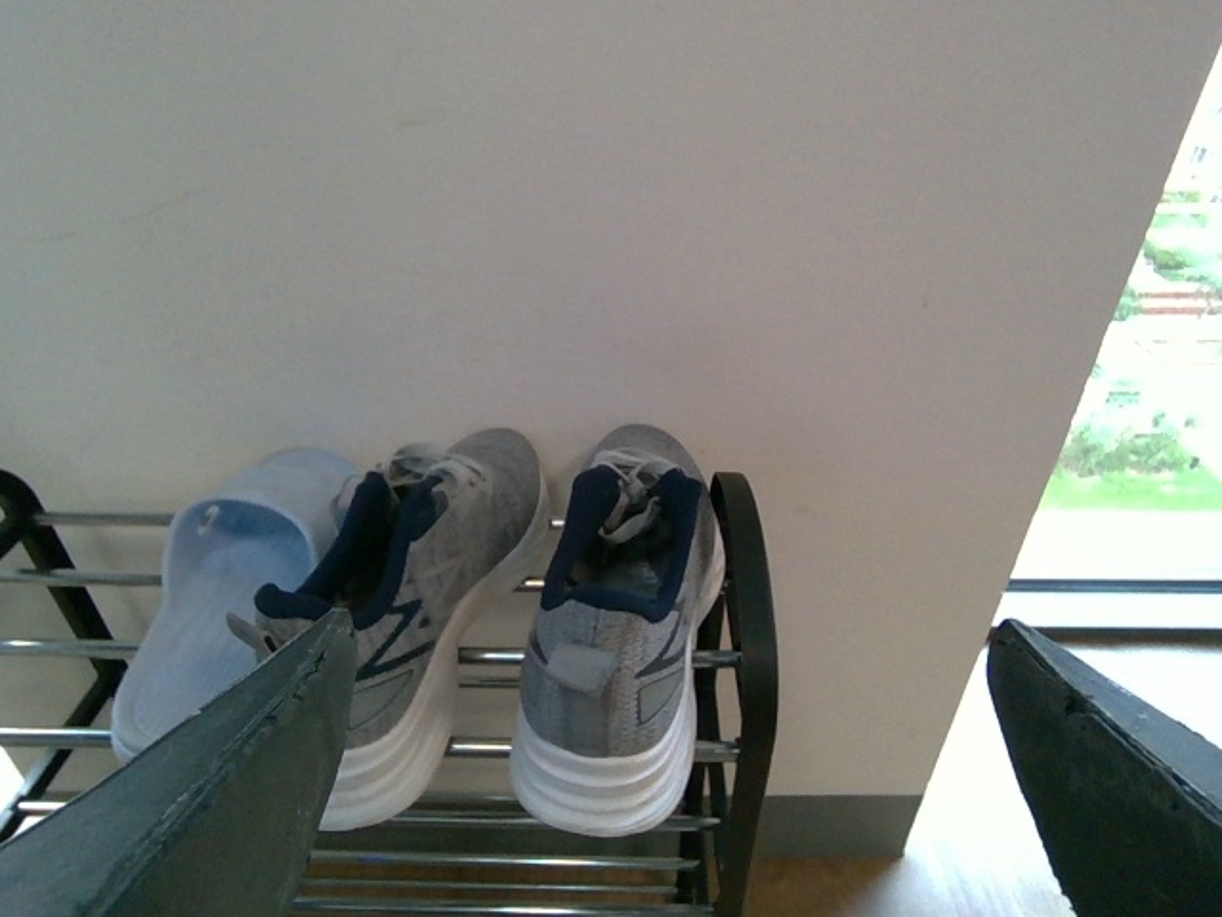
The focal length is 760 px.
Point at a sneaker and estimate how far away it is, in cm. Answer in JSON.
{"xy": [604, 740], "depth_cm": 32.1}
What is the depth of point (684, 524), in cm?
37.3
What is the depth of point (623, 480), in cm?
38.7
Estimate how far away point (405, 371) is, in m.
0.500
